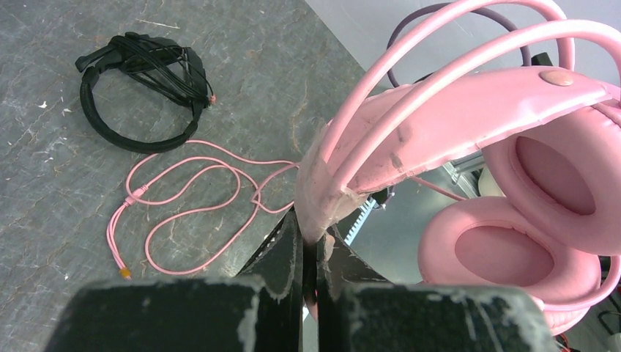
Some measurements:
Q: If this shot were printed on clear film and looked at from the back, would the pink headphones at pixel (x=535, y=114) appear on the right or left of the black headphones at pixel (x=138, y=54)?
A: left
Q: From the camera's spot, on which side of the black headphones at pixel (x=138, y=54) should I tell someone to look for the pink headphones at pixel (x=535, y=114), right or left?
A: right
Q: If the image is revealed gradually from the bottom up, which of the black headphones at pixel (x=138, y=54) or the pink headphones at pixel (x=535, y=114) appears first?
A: the pink headphones
